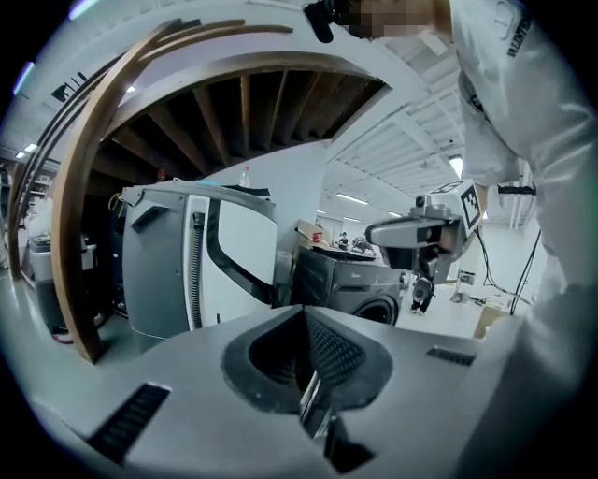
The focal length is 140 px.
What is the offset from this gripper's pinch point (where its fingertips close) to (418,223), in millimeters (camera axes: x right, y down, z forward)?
(141, -72, 41)

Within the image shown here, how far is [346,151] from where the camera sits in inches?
78.00

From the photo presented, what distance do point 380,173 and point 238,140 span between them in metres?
2.968

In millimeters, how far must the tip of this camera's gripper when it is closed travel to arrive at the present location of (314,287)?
594

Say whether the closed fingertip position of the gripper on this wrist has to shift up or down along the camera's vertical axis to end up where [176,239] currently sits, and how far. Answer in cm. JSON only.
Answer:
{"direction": "up", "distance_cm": 4.6}

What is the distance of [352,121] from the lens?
1.385 meters

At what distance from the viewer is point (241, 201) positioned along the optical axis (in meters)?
0.487

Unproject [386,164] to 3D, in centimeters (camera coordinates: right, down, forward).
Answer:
(169.8, -147.7, 239.9)

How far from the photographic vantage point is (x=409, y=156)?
1.928 metres

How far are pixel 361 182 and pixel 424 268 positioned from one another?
3.861 meters

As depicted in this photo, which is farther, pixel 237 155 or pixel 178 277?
pixel 237 155

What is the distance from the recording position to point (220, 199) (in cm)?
44.2

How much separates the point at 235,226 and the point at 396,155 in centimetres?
286.5

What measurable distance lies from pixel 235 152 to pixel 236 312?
168.8 cm

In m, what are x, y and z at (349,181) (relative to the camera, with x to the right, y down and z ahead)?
(1.305, -1.510, 3.566)

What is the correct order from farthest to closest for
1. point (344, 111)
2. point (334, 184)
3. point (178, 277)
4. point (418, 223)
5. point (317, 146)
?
point (334, 184) > point (317, 146) > point (344, 111) > point (178, 277) > point (418, 223)

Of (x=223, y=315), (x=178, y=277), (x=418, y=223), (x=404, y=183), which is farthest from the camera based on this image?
(x=404, y=183)

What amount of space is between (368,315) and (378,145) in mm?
2507

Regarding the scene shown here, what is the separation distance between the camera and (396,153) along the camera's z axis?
198.5cm

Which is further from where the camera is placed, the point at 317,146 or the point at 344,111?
the point at 317,146

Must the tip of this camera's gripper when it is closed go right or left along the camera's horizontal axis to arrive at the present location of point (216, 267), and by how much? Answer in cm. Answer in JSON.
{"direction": "left", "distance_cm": 30.4}

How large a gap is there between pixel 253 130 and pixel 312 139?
36.36 inches

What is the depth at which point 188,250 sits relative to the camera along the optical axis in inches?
15.60

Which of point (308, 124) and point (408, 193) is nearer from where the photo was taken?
point (308, 124)

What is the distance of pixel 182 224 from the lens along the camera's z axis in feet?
1.263

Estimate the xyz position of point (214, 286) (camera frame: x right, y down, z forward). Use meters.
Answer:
(-0.308, 0.173, 0.438)

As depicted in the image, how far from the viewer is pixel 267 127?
3.795 ft
